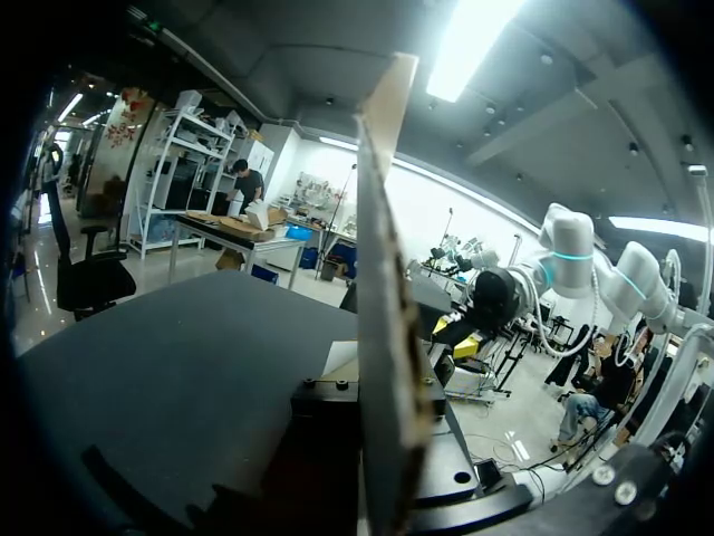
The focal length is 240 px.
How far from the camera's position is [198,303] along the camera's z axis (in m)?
0.434

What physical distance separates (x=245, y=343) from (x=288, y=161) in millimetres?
4726

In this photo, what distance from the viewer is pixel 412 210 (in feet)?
15.268

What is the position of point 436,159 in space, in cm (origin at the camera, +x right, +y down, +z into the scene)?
(136.9, -231.3, 407.9)

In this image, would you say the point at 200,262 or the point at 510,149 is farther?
the point at 510,149

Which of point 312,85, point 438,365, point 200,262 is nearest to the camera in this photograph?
point 438,365

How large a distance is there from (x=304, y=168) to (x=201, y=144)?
2542mm

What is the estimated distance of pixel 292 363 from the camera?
0.394 metres

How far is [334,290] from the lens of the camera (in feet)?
11.221

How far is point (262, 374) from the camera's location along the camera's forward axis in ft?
1.085

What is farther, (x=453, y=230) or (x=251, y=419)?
(x=453, y=230)

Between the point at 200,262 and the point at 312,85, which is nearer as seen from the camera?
the point at 200,262

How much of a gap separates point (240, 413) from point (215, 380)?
7.2cm

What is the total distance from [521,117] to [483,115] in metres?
0.864

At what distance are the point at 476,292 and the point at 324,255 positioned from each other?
3.899m

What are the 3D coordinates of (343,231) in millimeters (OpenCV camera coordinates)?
(-466, -859, 4444)

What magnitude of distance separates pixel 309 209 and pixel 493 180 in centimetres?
392.2

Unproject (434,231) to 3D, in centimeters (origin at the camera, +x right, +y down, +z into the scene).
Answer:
(141.6, -94.2, 475.3)

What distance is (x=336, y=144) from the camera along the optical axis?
14.361 feet

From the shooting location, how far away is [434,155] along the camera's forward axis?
13.326 feet

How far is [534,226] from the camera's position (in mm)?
4471

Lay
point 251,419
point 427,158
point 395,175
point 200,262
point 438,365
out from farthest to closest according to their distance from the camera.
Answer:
1. point 395,175
2. point 427,158
3. point 200,262
4. point 438,365
5. point 251,419

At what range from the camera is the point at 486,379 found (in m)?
1.524
